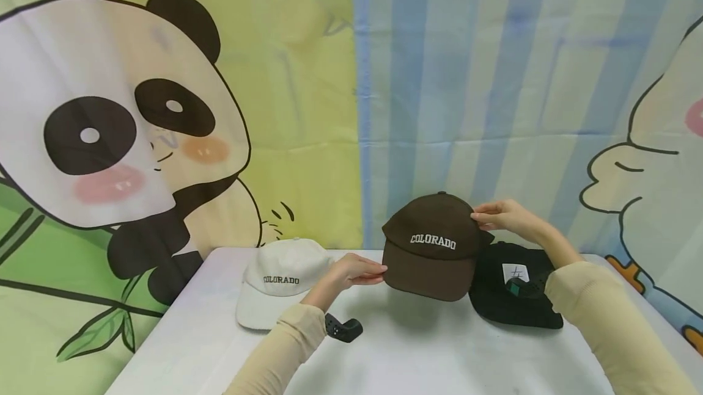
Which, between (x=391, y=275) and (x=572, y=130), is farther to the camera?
(x=572, y=130)

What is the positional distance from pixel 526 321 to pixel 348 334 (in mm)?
384

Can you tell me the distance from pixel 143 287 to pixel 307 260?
34.4 centimetres

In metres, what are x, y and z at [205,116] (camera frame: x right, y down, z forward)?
(-0.295, -0.181, 0.585)

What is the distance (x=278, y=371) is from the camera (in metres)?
0.32

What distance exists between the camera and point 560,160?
0.60 m

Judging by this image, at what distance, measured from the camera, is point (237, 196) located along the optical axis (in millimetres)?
689

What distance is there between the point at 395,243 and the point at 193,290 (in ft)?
1.58

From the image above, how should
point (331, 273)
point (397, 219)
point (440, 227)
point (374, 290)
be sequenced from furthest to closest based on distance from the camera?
point (374, 290)
point (397, 219)
point (440, 227)
point (331, 273)

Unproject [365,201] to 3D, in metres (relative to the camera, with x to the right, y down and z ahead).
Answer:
(0.032, 0.011, 0.666)

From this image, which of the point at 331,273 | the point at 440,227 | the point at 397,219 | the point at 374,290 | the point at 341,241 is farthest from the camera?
the point at 341,241

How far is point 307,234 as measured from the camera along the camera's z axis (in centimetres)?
72.8

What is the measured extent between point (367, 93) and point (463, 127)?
7.88 inches

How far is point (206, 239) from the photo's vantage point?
30.27 inches

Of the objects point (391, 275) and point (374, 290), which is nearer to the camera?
point (391, 275)

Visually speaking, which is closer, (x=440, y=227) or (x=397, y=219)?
(x=440, y=227)

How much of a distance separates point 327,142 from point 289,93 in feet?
0.40

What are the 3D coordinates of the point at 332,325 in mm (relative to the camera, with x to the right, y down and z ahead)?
(-26, 196, 389)

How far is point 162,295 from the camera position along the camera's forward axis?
2.038ft

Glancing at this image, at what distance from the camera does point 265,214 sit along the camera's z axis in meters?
0.71

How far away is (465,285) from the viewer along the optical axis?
0.49 meters

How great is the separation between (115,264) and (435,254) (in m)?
0.60

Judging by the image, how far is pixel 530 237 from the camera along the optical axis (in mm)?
438
